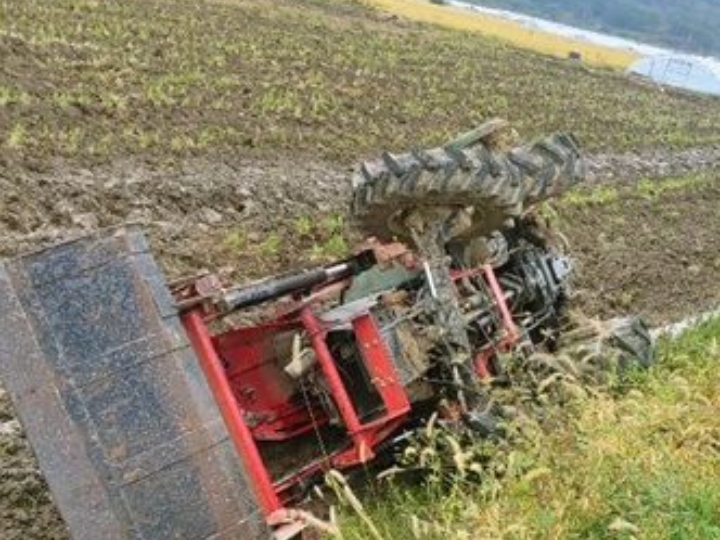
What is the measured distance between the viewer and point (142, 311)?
3.40m

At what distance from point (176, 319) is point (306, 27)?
69.6 ft

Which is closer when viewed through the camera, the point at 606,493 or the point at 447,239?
the point at 606,493

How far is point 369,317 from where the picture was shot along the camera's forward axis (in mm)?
4169

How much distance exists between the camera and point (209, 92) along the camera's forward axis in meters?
13.1

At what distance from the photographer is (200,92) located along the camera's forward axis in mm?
12941

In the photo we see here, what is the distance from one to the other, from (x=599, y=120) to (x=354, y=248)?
13.0 m

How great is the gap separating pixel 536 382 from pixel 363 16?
27.5 meters

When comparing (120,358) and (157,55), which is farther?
(157,55)

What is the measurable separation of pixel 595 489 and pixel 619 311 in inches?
196

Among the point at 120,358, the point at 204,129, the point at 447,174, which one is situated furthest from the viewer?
the point at 204,129

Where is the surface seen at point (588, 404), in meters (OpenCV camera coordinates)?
(1.05, 0.62, 4.38)

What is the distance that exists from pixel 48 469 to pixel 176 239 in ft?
15.6

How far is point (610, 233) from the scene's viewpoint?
10.8 m

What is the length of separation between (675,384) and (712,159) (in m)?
15.4

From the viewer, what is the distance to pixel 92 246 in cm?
340

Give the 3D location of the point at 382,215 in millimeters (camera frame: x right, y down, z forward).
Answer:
(115, -268, 4864)

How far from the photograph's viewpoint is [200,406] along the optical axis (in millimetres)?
3381

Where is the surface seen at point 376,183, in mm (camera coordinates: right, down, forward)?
(79, -412, 4673)

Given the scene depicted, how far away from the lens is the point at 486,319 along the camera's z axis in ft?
17.0

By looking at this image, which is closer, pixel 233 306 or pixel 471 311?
pixel 233 306

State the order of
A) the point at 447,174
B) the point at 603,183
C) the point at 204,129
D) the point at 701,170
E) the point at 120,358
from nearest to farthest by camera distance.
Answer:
the point at 120,358 < the point at 447,174 < the point at 204,129 < the point at 603,183 < the point at 701,170

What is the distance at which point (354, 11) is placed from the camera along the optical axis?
31.7m
